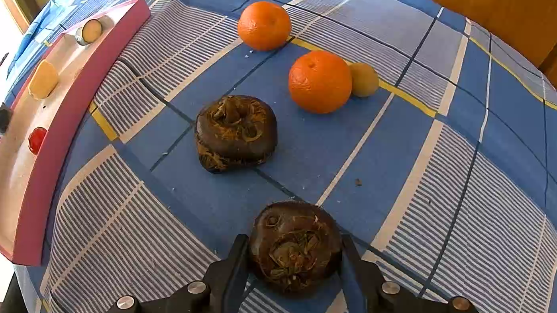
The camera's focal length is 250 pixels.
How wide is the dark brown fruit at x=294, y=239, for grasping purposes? To grasp the dark brown fruit at x=294, y=239, the gripper must open about 0.041 metres.
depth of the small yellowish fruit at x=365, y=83 In this image, the depth of the small yellowish fruit at x=365, y=83 is roughly 0.147 metres.
